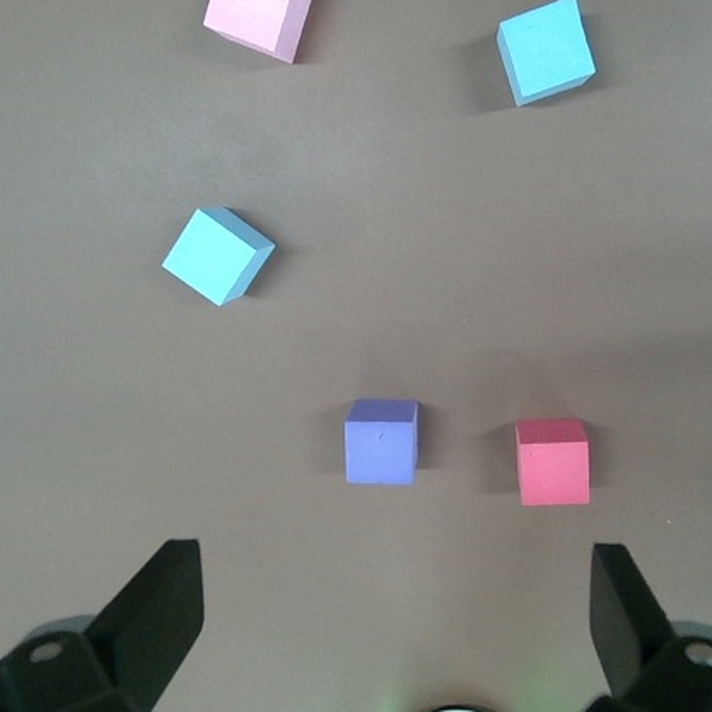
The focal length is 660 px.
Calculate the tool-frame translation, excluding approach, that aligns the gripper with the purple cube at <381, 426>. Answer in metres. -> 0.039 meters left, 0.058 meters down.
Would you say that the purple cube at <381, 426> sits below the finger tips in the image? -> No.
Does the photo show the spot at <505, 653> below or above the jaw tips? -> Below.
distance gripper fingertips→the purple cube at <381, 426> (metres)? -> 0.424 meters.
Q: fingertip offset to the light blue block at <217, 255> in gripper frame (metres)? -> 0.176 meters left, 0.092 meters up, 0.403 meters forward.
